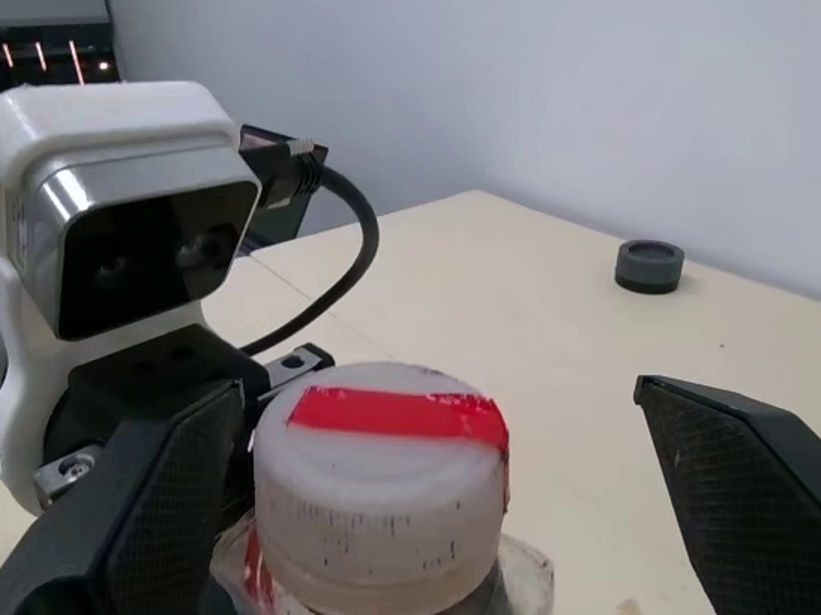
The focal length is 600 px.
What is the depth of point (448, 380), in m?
0.10
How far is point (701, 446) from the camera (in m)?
0.08
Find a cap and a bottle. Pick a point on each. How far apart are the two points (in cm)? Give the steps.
Cap: pixel (383, 455), depth ≈ 8.9 cm
Bottle: pixel (374, 570), depth ≈ 8.4 cm
Gap across the image ≈ 1.6 cm
Depth gap = 8.9 - 8.4 = 0.5 cm
Total distance = √(gap across the image² + depth gap²) = √(1.6² + 0.5²) = 1.7 cm
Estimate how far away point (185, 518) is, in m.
0.07
